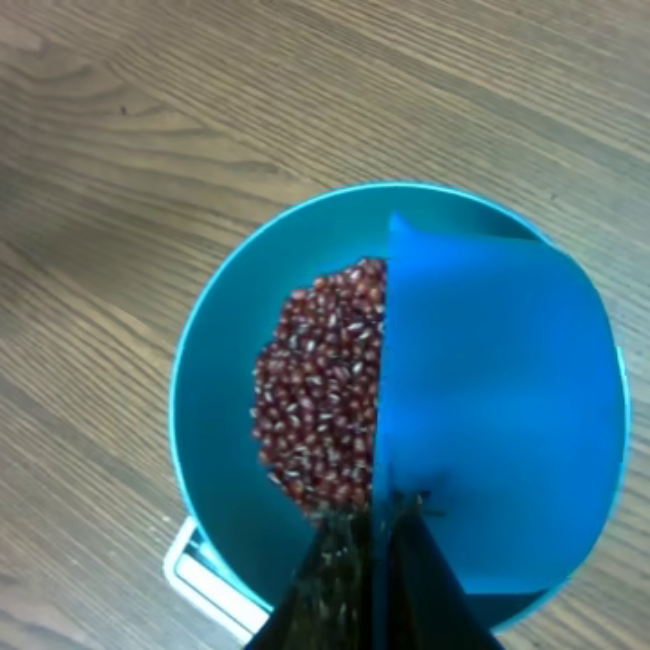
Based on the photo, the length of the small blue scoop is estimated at 2.7 inches.
